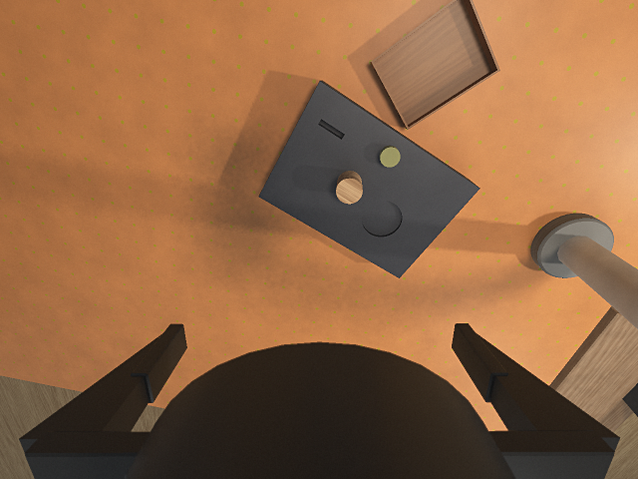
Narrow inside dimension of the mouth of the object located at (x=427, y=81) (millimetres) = 80
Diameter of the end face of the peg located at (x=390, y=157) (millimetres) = 22
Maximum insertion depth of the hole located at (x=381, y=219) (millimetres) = 5
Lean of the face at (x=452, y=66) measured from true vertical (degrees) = 90
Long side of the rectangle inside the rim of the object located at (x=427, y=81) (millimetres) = 103
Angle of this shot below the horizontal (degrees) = 63
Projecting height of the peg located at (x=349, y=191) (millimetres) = 33
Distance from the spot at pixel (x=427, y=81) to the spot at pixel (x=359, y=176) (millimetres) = 129
